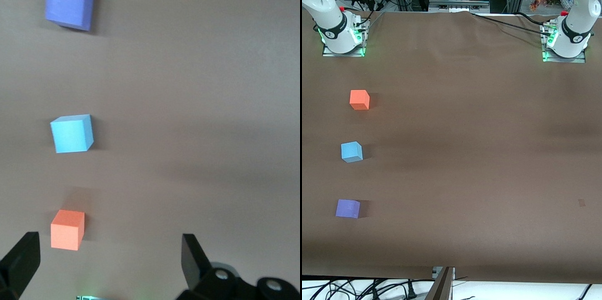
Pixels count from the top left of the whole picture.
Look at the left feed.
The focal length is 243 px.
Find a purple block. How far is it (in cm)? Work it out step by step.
Location: (70, 12)
Endpoints: (45, 15), (92, 15)
Apparent size = 92 - 45 = 47 px
Real size ≈ 8.0 cm
Depth = focal length × real size / apparent size = 243 × 8.0 / 47 = 41.4 cm
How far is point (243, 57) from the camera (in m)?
0.444
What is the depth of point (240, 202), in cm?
54.2
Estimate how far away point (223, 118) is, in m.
0.483
